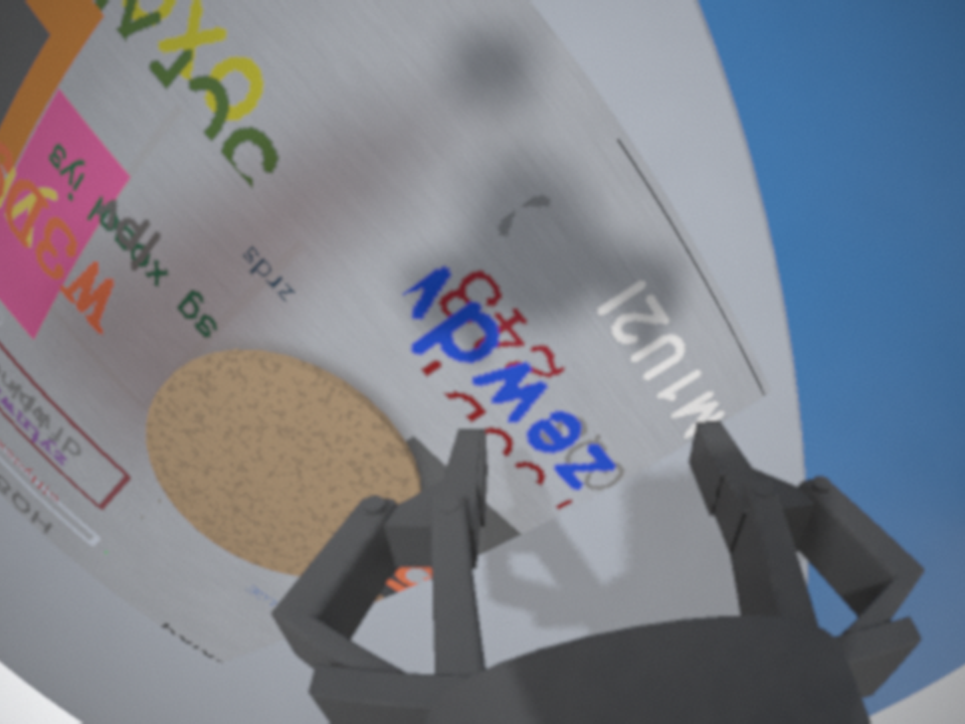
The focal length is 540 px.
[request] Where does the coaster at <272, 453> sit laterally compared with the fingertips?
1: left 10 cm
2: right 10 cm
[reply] 1
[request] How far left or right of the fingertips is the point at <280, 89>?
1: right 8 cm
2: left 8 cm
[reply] 2
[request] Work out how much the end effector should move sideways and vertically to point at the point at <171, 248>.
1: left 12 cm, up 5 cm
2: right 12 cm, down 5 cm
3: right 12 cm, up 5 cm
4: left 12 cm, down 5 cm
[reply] 1
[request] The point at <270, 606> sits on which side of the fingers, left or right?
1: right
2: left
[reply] 2
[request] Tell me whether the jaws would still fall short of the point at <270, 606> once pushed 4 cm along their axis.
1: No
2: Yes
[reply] 1
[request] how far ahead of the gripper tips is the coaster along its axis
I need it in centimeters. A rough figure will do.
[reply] 2 cm
